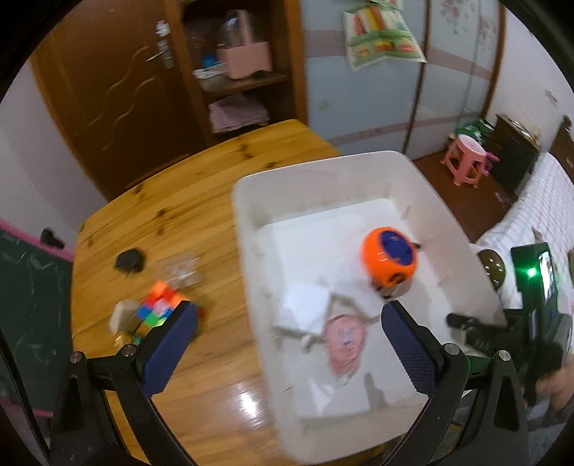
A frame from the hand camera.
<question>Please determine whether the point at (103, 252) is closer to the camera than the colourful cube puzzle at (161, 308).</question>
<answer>No</answer>
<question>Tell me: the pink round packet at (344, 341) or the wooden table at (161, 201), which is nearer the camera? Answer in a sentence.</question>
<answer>Of the pink round packet at (344, 341) and the wooden table at (161, 201), the shallower in depth is the pink round packet.</answer>
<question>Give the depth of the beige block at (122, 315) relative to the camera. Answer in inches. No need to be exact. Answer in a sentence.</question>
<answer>The estimated depth of the beige block at (122, 315) from the camera is 9 in.</answer>
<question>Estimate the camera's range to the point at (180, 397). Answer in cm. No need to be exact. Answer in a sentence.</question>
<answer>The point at (180, 397) appears at a camera distance of 21 cm.</answer>
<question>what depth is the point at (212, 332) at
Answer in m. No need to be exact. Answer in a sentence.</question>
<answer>Looking through the camera, the point at (212, 332) is about 0.26 m away.</answer>
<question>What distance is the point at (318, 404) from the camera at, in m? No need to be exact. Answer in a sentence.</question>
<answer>From the viewpoint of this photo, the point at (318, 404) is 0.19 m away.</answer>
